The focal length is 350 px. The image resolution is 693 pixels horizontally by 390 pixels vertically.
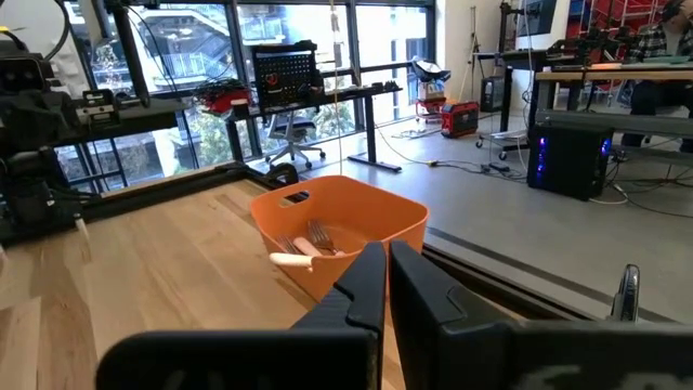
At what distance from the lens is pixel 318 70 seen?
2556mm

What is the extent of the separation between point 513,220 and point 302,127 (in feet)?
7.664

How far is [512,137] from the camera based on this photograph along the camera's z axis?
3.642 metres

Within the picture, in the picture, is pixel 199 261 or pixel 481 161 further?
pixel 481 161

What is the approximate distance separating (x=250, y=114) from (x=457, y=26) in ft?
14.450

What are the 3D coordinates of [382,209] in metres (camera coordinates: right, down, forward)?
(0.038, 0.017, 0.443)

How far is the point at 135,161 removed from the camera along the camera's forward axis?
310.0cm

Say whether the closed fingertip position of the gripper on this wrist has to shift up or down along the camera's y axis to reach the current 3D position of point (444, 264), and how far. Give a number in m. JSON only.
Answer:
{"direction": "down", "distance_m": 0.061}

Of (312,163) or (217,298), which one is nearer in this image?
(217,298)

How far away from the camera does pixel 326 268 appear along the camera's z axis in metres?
0.322

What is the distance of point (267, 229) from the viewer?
45.7 centimetres

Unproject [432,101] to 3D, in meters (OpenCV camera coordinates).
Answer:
(1.193, -1.419, 5.248)

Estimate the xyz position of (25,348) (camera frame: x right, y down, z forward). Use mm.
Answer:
(-324, 151, 344)

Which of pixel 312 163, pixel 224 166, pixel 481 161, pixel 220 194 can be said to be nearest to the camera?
pixel 220 194

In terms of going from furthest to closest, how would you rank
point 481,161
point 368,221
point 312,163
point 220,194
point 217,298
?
point 312,163
point 481,161
point 220,194
point 368,221
point 217,298

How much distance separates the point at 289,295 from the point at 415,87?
548.5cm

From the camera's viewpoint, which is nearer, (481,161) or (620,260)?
(620,260)

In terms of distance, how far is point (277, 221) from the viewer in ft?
1.553

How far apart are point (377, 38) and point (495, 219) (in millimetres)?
3558

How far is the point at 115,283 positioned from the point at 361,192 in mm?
334

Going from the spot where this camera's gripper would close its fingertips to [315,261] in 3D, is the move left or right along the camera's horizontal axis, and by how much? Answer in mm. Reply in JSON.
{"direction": "left", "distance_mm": 45}

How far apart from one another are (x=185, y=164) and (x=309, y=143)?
1349 millimetres

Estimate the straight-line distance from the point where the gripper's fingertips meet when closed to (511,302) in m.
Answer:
0.300

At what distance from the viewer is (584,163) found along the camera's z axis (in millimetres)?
2471

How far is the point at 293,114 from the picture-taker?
3.635 meters

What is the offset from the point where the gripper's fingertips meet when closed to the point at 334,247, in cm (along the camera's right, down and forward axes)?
(-3.6, 5.1, 36.3)

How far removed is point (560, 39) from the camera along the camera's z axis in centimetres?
298.5
